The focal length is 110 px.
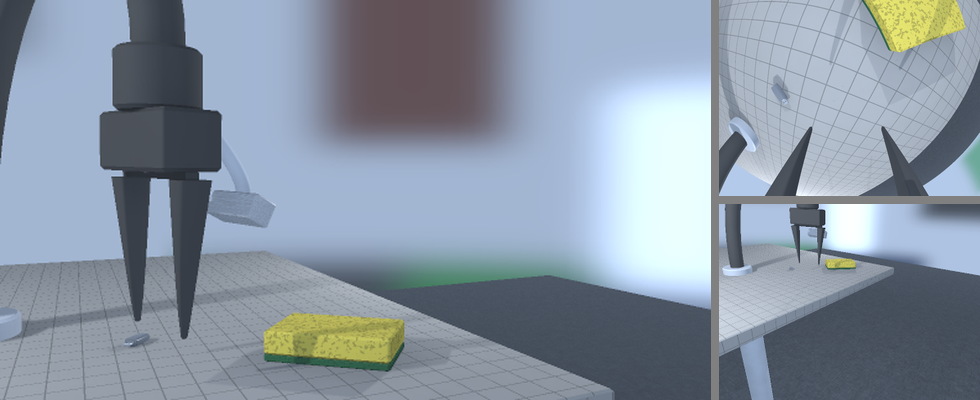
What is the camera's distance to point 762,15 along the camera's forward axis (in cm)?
8.1

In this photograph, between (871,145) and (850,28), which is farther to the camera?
(871,145)

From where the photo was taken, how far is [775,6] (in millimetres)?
79

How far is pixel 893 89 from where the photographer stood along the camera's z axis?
126 millimetres

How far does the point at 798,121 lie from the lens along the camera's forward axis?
0.146 m

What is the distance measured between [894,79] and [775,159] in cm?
29.9

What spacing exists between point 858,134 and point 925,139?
13.3cm

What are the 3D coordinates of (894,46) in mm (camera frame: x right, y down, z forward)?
(39, -45, 85)

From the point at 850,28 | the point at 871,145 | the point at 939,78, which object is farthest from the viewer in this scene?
the point at 871,145

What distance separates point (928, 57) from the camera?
0.352 ft

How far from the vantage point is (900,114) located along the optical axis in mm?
141

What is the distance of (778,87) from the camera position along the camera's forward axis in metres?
0.117

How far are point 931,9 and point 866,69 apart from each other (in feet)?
0.321

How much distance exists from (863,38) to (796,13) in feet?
0.256

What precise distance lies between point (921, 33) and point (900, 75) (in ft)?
0.179

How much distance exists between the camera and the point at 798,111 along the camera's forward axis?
0.139 metres

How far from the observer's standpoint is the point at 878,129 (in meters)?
0.152

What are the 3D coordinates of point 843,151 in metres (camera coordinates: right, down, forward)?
(-0.009, 0.089, 0.173)

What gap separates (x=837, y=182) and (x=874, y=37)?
32.3 cm

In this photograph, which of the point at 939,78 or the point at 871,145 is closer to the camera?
the point at 939,78

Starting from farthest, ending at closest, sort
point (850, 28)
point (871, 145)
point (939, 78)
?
point (871, 145) → point (939, 78) → point (850, 28)

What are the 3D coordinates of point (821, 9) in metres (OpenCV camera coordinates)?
(-0.028, -0.092, 0.087)

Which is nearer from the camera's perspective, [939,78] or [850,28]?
[850,28]
